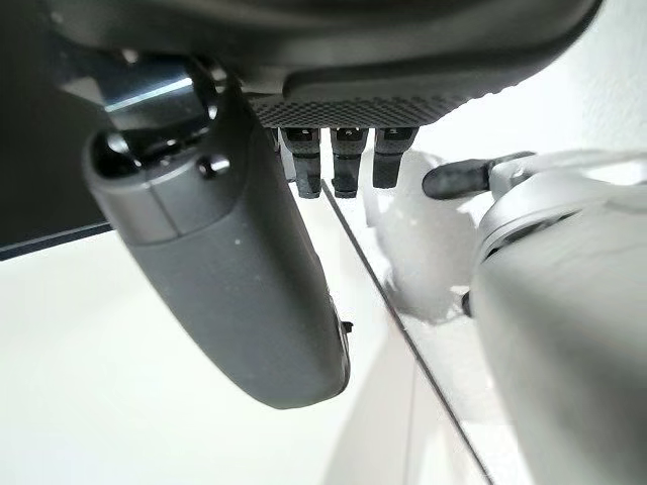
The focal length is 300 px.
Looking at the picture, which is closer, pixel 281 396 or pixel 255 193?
pixel 255 193

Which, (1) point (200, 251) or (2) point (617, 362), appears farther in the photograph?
(2) point (617, 362)

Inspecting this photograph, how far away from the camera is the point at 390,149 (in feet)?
0.529

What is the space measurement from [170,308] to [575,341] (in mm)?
130

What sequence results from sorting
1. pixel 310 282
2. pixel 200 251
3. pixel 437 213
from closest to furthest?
pixel 200 251, pixel 310 282, pixel 437 213

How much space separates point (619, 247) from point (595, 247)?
1.2cm

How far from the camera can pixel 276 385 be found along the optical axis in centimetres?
9.0

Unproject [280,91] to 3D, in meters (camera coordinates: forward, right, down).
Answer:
(0.066, -0.009, -0.034)

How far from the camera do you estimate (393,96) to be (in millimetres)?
72

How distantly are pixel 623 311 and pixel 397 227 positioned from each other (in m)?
0.493

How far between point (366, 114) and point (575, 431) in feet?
0.408

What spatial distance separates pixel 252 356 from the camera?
7.9 centimetres

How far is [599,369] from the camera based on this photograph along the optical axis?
0.101m

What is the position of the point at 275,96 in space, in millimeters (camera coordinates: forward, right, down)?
(68, -10, -35)

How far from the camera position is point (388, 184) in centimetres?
20.5

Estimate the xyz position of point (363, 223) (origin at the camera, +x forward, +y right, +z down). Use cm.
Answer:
(64.0, 8.6, -5.9)

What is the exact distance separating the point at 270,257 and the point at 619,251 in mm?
195

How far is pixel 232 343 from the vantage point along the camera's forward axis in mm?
74

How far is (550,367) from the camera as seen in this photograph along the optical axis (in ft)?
0.429

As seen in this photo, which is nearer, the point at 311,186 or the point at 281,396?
the point at 281,396

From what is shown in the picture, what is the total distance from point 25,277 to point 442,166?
0.497 m

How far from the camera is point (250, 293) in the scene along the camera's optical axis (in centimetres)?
6.5

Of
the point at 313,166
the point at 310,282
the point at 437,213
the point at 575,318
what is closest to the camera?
the point at 310,282
